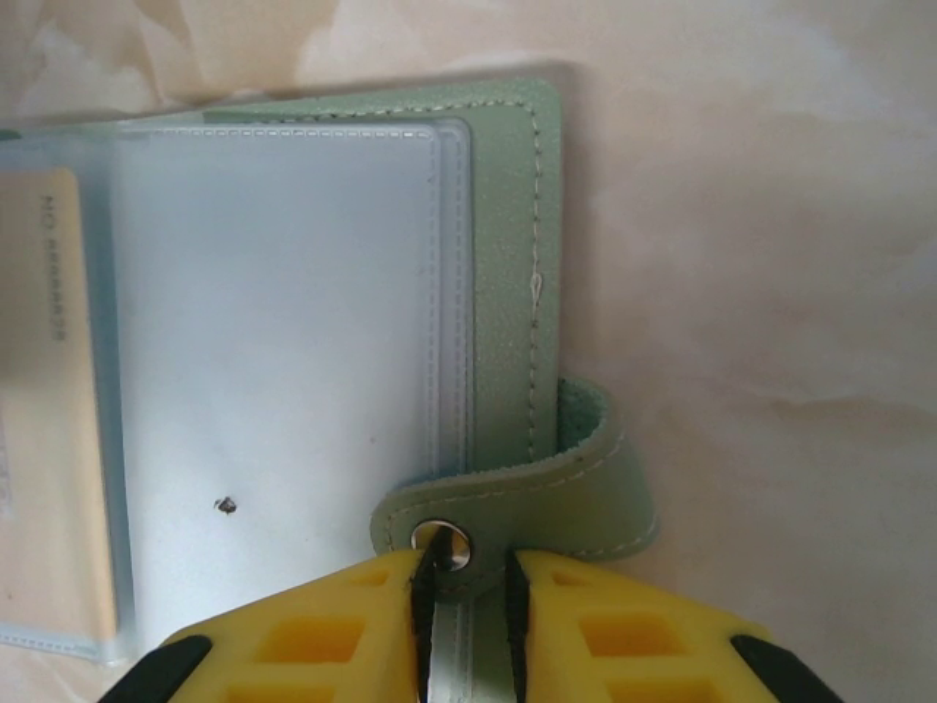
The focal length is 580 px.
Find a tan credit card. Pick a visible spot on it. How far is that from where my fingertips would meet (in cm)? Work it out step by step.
Where the fingertips would meet: at (472, 575), depth ≈ 9.3 cm
Tan credit card: at (56, 585), depth ≈ 11.0 cm
Ahead = object depth - fingertip depth = 11.0 - 9.3 = 1.7 cm
Right of the fingertips ≈ -8.0 cm
Down from the fingertips ≈ 0.9 cm
Total distance = √(ahead² + right² + down²) = √(1.7² + (-8.0)² + 0.9²) = 8.2 cm
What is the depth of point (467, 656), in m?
0.095
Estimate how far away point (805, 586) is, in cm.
8.4
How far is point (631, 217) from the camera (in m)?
0.083
